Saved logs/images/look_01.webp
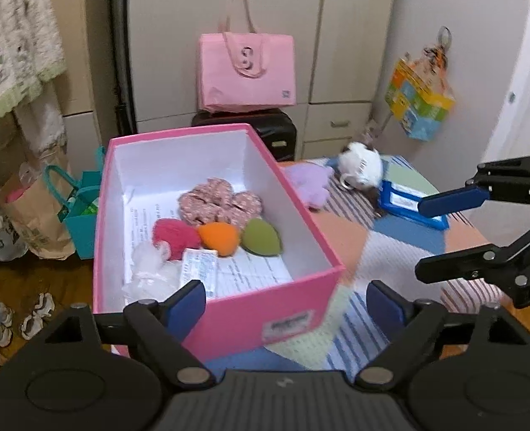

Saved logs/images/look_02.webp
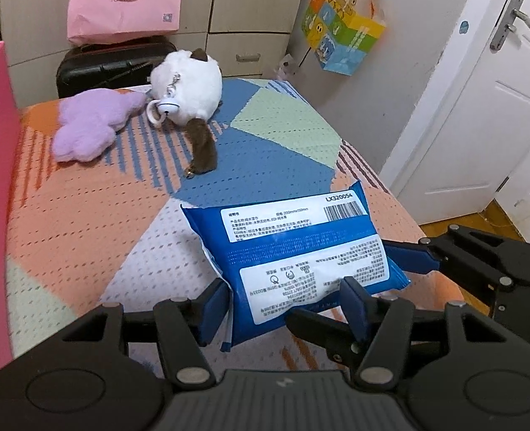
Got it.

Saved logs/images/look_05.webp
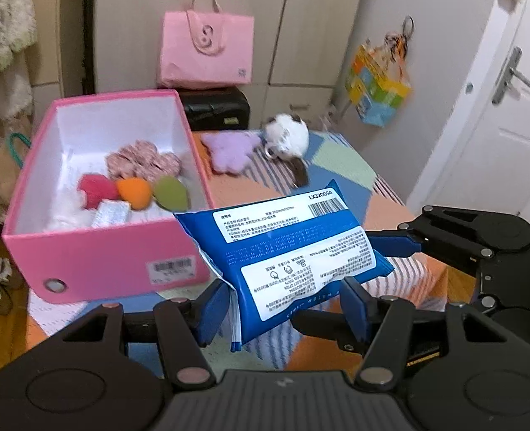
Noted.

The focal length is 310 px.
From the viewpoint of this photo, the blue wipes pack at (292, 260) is 18 cm away.
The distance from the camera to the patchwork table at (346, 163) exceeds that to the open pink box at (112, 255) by 33 cm.
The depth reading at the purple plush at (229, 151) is 49 cm.
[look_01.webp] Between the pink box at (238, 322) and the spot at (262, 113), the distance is 91 cm.
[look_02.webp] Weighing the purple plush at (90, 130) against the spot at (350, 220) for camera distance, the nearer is the spot at (350, 220).
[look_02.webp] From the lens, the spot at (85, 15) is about 58 cm away.
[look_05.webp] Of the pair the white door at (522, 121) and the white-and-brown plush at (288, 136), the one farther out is the white door.
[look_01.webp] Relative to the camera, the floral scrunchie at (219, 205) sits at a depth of 43 cm.
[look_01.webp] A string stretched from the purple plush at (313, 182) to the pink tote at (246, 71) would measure 63 cm.
